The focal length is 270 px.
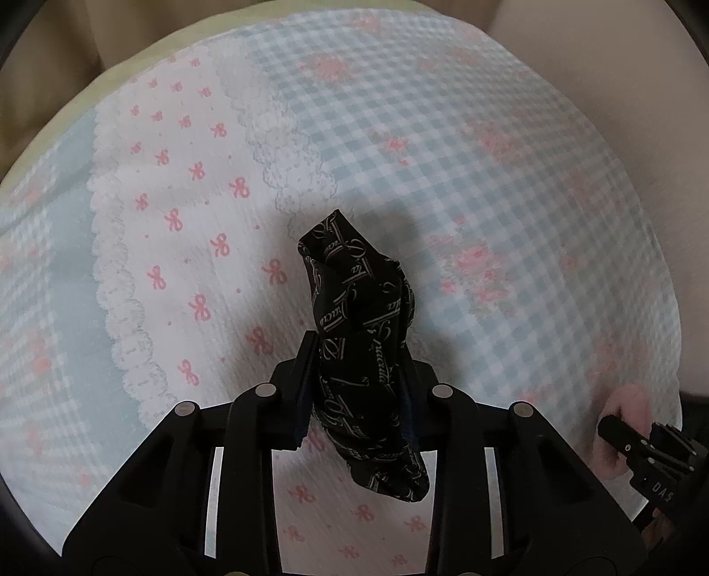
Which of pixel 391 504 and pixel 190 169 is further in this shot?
pixel 190 169

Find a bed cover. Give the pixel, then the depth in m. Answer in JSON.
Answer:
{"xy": [487, 177], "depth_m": 0.154}

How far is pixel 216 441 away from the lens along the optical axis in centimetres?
6.0

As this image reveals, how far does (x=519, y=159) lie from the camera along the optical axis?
163 mm

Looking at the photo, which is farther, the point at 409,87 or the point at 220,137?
the point at 409,87

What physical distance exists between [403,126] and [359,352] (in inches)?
5.64

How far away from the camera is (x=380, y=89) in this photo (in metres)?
0.164

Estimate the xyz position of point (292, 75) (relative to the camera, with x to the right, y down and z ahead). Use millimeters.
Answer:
(-45, -147, 159)

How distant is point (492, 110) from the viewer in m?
0.174

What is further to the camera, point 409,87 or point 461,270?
point 409,87

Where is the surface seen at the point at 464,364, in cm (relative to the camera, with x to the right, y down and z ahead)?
(5.5, 4.5, 12.5)

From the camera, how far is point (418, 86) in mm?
170

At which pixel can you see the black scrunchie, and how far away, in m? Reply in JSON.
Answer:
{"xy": [363, 349], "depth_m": 0.082}

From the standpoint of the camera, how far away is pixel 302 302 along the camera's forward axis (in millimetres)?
124

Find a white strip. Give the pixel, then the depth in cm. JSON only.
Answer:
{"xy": [186, 230], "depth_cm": 12.5}

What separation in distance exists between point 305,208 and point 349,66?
0.436 ft

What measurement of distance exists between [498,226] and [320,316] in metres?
0.119

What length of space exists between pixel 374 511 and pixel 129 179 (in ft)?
0.797

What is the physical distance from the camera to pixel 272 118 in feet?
0.484

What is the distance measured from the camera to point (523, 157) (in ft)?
0.539
